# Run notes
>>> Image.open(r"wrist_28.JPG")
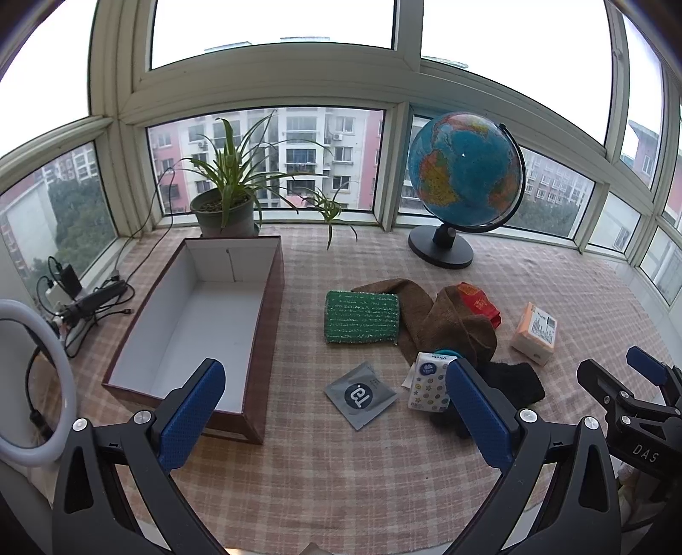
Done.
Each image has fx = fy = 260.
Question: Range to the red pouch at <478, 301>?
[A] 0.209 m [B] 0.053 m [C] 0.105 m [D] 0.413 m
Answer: D

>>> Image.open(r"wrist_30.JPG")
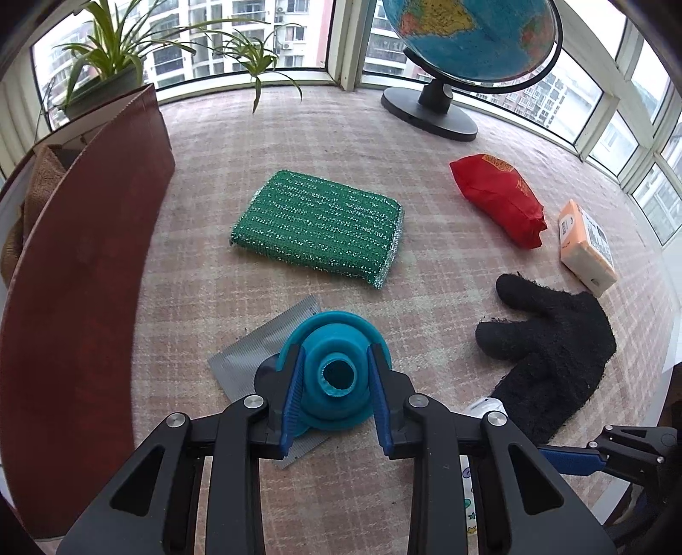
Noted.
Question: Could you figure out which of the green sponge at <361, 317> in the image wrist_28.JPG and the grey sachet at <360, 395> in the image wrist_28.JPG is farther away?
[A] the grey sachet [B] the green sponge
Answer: B

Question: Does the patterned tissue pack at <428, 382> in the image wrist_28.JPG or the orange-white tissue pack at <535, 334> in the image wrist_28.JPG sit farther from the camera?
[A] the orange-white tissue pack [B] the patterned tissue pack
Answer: A

